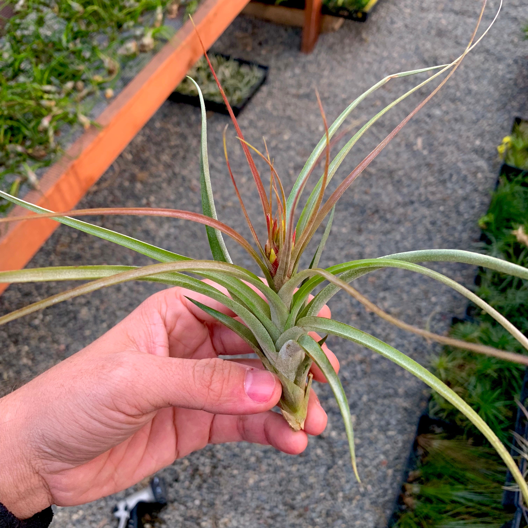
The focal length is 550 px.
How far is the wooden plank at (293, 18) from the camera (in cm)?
80.5
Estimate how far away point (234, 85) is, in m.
0.681
